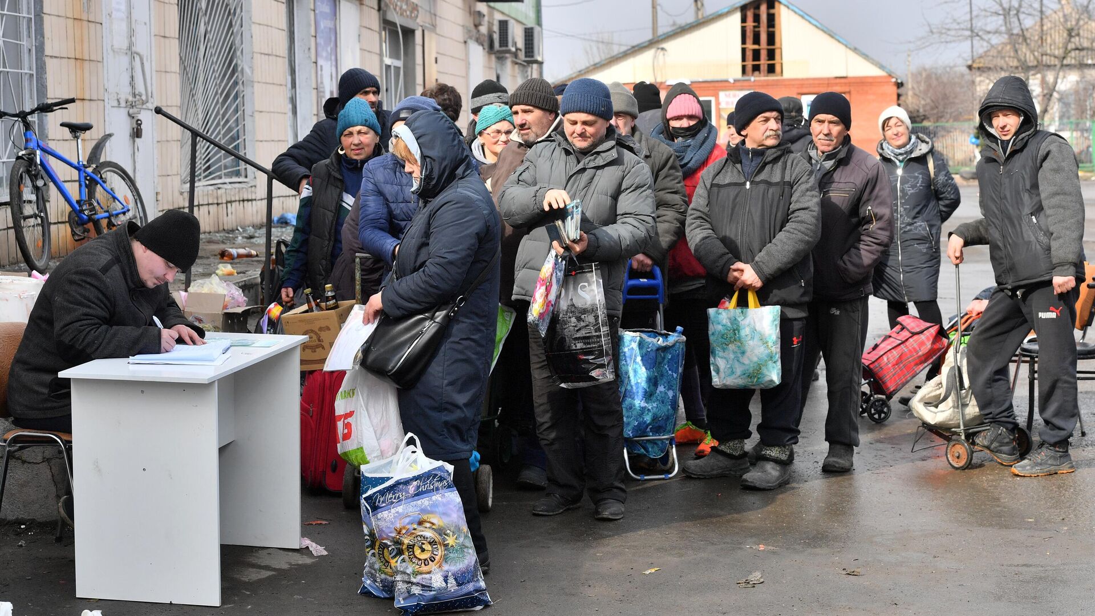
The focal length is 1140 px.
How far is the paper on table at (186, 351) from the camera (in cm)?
424.6
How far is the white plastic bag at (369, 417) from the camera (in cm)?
456.2
